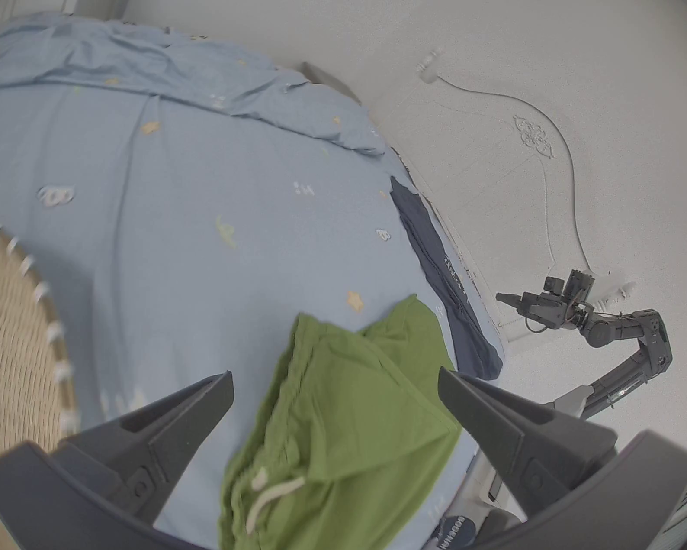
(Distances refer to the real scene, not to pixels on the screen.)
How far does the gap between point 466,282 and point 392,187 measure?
1.531 ft

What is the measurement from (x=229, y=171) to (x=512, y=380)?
1192 mm

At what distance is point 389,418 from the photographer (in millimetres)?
253

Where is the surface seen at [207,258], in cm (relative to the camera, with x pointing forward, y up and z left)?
(24.3, 1.8, 16.3)

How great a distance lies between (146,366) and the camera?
15.4cm

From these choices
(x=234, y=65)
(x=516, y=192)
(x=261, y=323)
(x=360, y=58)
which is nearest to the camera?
(x=261, y=323)

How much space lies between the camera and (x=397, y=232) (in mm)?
611

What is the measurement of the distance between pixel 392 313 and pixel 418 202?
24.12 inches

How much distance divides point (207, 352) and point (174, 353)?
0.109 feet

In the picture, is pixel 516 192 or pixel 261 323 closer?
pixel 261 323

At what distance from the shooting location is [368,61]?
119.2 cm

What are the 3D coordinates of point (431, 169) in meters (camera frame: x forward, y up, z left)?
(0.979, 0.504, -0.426)

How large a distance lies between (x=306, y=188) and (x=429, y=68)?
1.14 m

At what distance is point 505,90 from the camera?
65.8 centimetres

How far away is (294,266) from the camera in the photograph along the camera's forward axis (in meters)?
0.33

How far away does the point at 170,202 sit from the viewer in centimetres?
23.4

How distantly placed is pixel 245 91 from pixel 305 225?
369 millimetres

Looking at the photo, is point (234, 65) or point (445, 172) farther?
point (445, 172)

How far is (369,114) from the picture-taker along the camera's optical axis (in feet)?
3.83

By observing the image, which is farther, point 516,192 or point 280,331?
point 516,192

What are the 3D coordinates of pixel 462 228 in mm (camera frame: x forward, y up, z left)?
(917, 204, -530)

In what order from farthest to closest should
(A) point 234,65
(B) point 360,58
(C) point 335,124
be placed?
1. (B) point 360,58
2. (C) point 335,124
3. (A) point 234,65

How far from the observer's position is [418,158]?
3.322ft
